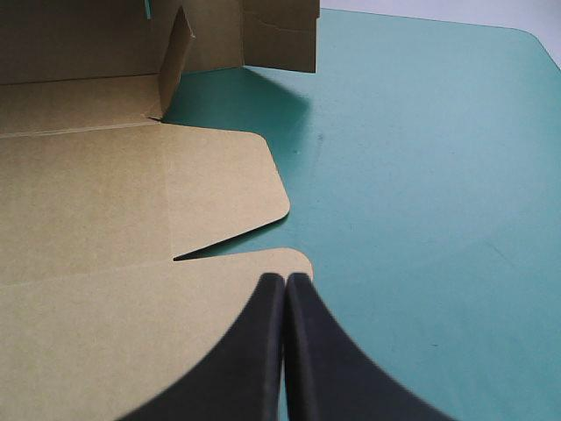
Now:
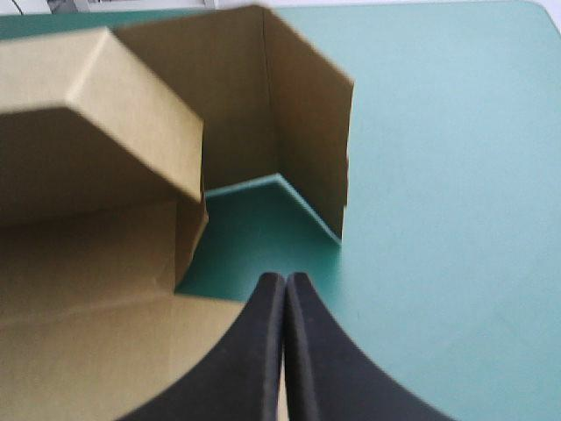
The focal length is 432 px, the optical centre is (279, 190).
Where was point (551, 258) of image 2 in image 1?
[536, 206]
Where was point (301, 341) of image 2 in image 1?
on the gripper
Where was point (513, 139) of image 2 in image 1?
[503, 115]
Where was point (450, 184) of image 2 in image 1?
[444, 141]
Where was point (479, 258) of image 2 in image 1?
[467, 198]
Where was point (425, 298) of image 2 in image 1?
[415, 223]
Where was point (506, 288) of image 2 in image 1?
[492, 225]
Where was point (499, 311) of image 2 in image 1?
[485, 241]
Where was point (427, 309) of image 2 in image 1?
[416, 231]
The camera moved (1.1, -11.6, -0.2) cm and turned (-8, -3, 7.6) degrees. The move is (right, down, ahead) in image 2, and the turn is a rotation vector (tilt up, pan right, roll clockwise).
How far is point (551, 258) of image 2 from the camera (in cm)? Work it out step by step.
In image 1: (536, 206)
Lens distortion: small
Corrected for the turn = (536, 206) rotated by (8, 3, -7.6) degrees = (566, 108)
Parallax in y = 108 - 258 = -150 px
Pixels from centre = 108 - 190 = -82 px
Depth = (focal length * move down - pixels from centre * move ahead) / parallax = (432 * (-11.6) - (-82) * (-0.2)) / (-150) = (-5011.2 - 16.4) / (-150) = -5027.6 / (-150) = 33.5 cm
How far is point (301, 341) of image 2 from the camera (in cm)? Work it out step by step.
In image 1: it moves with the camera, so can't triangulate
Depth by eye ≈ 8.4 cm
